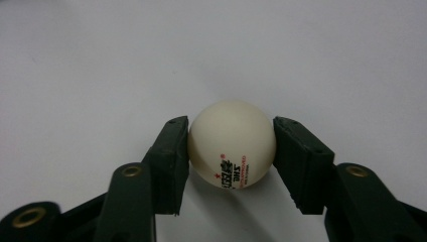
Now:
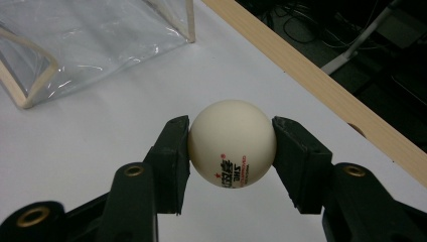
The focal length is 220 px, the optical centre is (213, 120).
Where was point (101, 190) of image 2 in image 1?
[56, 137]
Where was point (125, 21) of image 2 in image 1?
out of view
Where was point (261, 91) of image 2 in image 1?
out of view
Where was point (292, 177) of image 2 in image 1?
on the gripper
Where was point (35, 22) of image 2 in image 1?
out of view
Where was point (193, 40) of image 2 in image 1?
out of view
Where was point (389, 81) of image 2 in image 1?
out of view
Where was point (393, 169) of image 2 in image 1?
out of view
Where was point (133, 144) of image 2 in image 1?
[114, 61]
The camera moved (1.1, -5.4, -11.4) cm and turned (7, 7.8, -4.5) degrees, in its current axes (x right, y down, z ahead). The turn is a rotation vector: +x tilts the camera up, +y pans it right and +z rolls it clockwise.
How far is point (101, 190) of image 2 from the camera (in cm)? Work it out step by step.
Match in image 1: (56, 137)
Lens distortion: small
Without the rotation = (56, 137) rotated by (-7, -7.8, 4.5) degrees = (1, 153)
Parallax in x = 1 - 101 = -100 px
Pixels from centre = 1 - 213 = -212 px
Depth = (focal length * move right - pixels from centre * move ahead) / parallax = (220 * 1.1 - (-212) * (-11.4)) / (-100) = (242 - 2416.8) / (-100) = -2174.8 / (-100) = 21.7 cm
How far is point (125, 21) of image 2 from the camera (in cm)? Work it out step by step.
Match in image 1: out of view, so can't triangulate
Depth: about 35.2 cm
